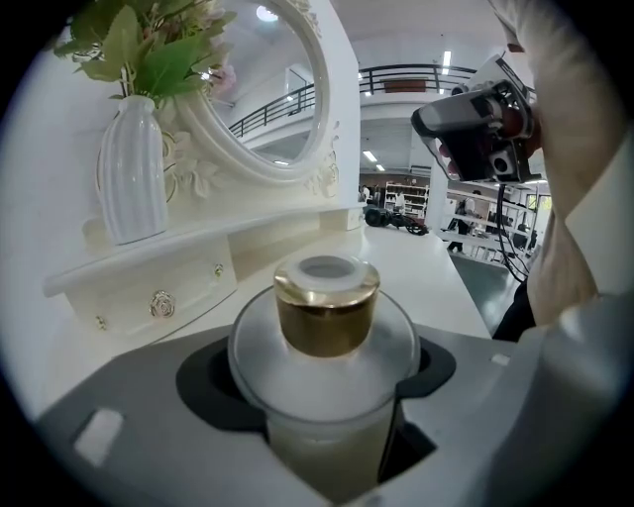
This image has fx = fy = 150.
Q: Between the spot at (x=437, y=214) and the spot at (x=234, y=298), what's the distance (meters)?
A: Straight line: 3.366 m.
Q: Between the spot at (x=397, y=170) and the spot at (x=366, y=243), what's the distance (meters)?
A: Straight line: 5.250 m.
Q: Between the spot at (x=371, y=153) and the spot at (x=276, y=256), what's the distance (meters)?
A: Straight line: 5.071 m.
